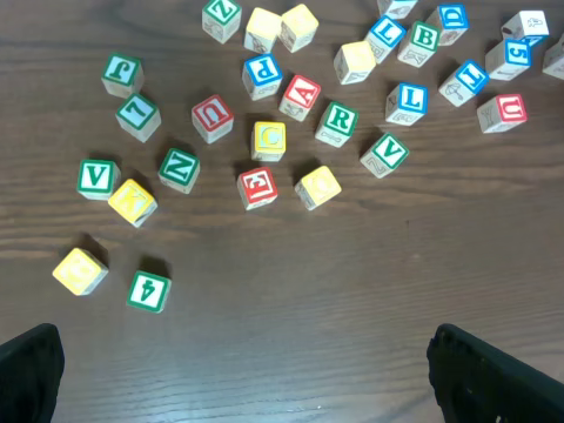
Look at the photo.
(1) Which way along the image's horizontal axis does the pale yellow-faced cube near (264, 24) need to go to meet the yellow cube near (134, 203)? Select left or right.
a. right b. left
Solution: b.
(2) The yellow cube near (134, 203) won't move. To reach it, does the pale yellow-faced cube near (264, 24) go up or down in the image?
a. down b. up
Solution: a.
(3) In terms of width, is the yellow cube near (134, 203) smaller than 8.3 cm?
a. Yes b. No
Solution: a.
